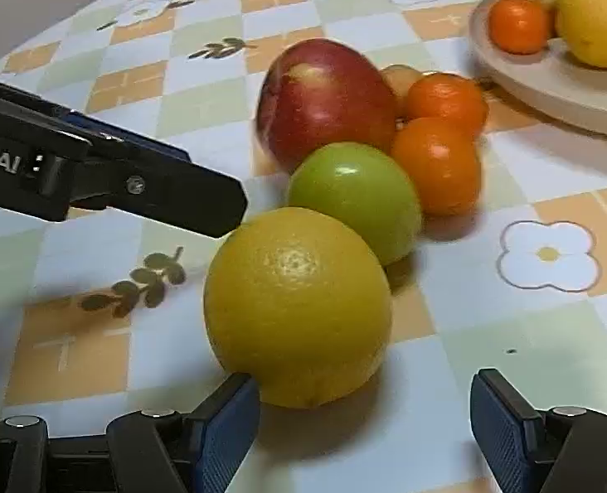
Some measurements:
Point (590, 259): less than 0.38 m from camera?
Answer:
yes
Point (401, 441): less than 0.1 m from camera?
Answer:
no
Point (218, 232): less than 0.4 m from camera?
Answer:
yes
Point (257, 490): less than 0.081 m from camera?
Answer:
no
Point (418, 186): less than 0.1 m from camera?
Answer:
no
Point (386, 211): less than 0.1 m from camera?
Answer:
no
